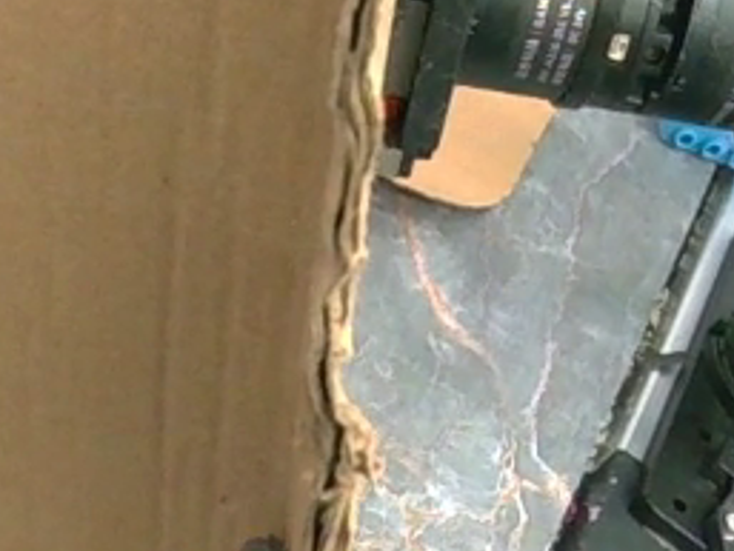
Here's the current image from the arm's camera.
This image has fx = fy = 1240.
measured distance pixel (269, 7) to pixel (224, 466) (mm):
54
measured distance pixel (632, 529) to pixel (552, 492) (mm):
34
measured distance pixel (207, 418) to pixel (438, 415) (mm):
297
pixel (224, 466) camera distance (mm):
141
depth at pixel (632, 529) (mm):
438
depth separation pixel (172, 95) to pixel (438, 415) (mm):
309
